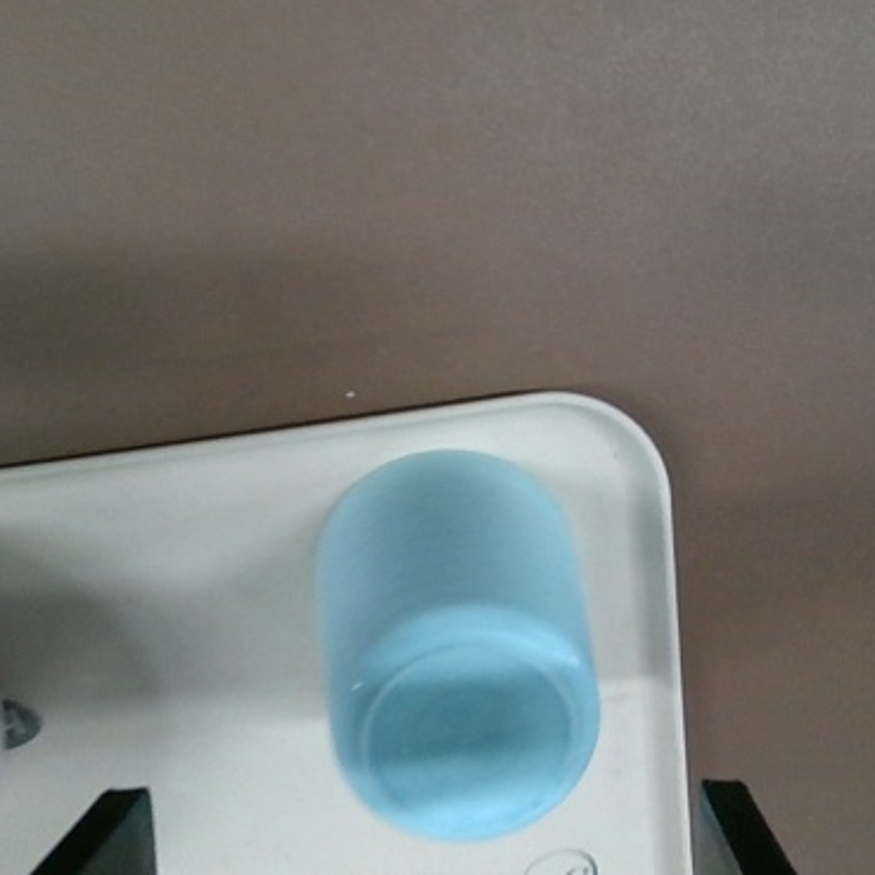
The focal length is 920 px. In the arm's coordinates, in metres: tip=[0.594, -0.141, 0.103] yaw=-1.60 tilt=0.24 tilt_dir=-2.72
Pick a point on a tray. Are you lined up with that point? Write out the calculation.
Tray: pixel (195, 563)
Where the gripper would land: (425, 734)
Offset right in the image ≈ -0.061 m
Offset up in the image ≈ 0.004 m
Image right, in the arm's axes = (cos(yaw), sin(yaw)) = (cos(-1.60), sin(-1.60)) = (-0.029, -1.000)
Image up, in the arm's axes = (-sin(yaw), cos(yaw)) = (1.000, -0.029)
Move = offset right * image right + offset up * image up = -0.061 * (-0.029, -1.000) + 0.004 * (1.000, -0.029) = (0.006, 0.061) m
Goal = tip + move = (0.594, -0.141) + (0.006, 0.061) = (0.600, -0.080) m
Length of the move = sqrt(0.006^2 + 0.061^2) = 0.061 m
Lined up (within 0.02 m)? 0.061 >= 0.02, so no
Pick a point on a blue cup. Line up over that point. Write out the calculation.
Blue cup: pixel (456, 643)
Where the gripper would land: (425, 734)
Offset right in the image ≈ 0.006 m
Offset up in the image ≈ 0.018 m
Image right, in the arm's axes = (cos(yaw), sin(yaw)) = (cos(-1.60), sin(-1.60)) = (-0.029, -1.000)
Image up, in the arm's axes = (-sin(yaw), cos(yaw)) = (1.000, -0.029)
Move = offset right * image right + offset up * image up = 0.006 * (-0.029, -1.000) + 0.018 * (1.000, -0.029) = (0.018, -0.007) m
Goal = tip + move = (0.594, -0.141) + (0.018, -0.007) = (0.612, -0.148) m
Length of the move = sqrt(0.018^2 + (-0.007)^2) = 0.019 m
Lined up to begin with (within 0.02 m)? 0.019 < 0.02, so yes
